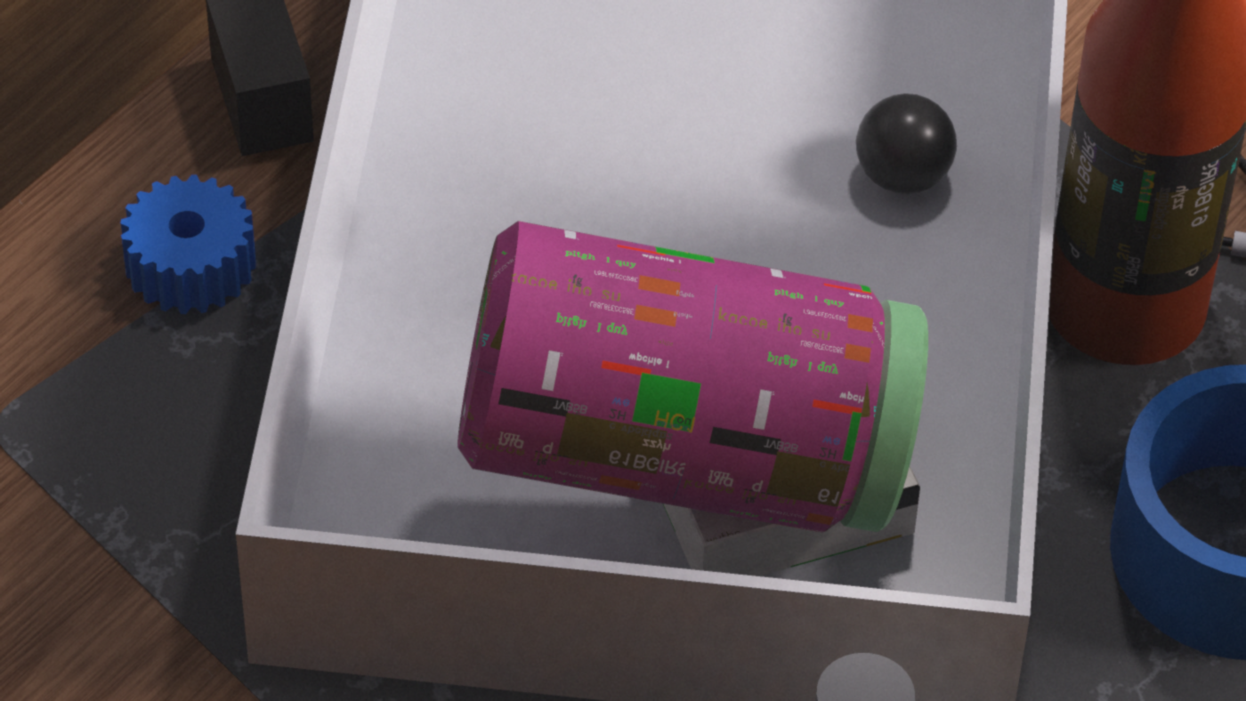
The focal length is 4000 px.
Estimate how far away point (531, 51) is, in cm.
154.3
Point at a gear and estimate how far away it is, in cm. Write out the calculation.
Pixel: (188, 244)
Edge pixels: (123, 249), (252, 239)
Apparent size = √((252 − 123)² + (249 − 239)²) = 129 px
Actual size ≈ 4.7 cm
Distance = focal length × actual size / apparent size = 4000 × 4.7 / 129 = 145.7 cm
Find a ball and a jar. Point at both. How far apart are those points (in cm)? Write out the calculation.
Ball: pixel (906, 143), depth ≈ 147.3 cm
Jar: pixel (692, 381), depth ≈ 130.0 cm
Difference across the image ≈ 11.9 cm
Depth difference = 147.3 − 130.0 = 17.3 cm
Distance = √(difference across the image² + depth difference²) = √(11.9² + 17.3²) = 21.0 cm
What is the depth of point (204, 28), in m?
1.983
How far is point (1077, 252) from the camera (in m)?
1.424
